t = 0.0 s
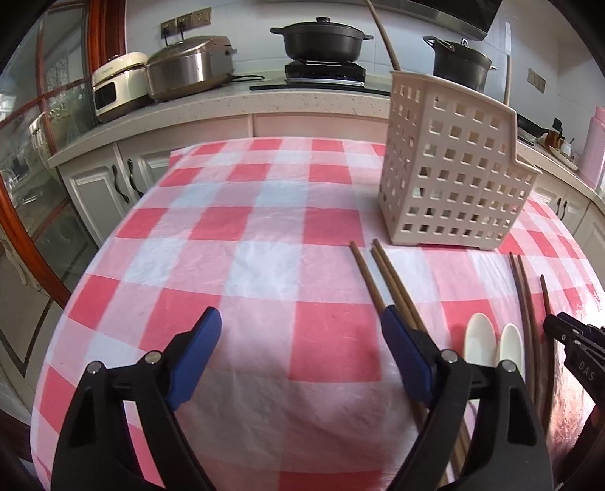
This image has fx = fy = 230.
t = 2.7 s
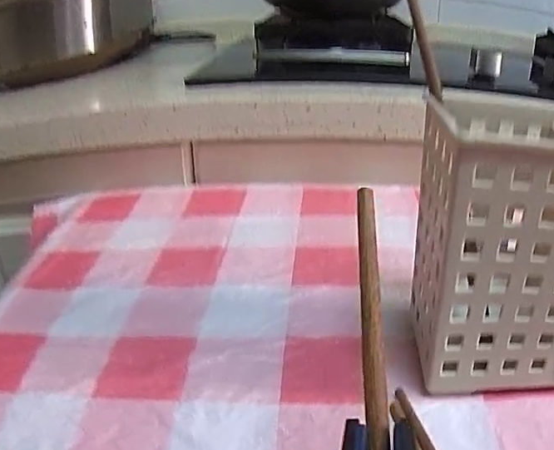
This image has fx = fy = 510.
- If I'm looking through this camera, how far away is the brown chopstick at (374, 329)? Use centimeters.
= 15.1
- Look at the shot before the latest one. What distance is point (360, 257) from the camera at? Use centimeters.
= 19.1
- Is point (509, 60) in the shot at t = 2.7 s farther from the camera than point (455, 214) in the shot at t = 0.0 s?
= Yes
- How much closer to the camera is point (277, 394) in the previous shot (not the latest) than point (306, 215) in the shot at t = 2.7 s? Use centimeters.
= 35.2
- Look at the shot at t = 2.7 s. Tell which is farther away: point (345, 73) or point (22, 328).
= point (345, 73)
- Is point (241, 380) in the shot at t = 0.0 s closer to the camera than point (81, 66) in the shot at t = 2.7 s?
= Yes
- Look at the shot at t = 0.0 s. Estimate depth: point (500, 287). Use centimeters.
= 16.1
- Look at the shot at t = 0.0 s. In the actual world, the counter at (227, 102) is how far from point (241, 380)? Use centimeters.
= 43.6
